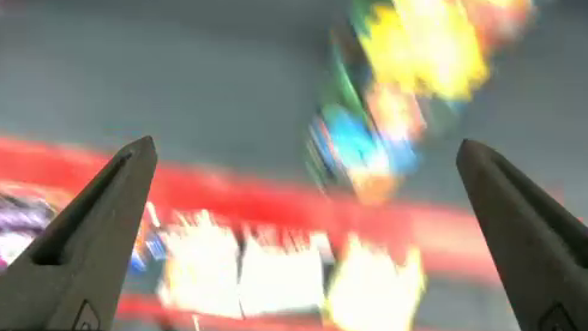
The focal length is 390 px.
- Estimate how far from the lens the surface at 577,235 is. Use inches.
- 3.4 inches from the camera.
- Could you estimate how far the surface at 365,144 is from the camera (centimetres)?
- Looks like 23.3 centimetres.
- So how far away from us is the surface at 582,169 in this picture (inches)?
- Depth: 12.8 inches.
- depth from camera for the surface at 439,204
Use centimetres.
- Somewhere near 28.8 centimetres.
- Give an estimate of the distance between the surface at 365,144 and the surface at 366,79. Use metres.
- Approximately 0.046 metres.
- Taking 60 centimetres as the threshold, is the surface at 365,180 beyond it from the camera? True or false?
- False
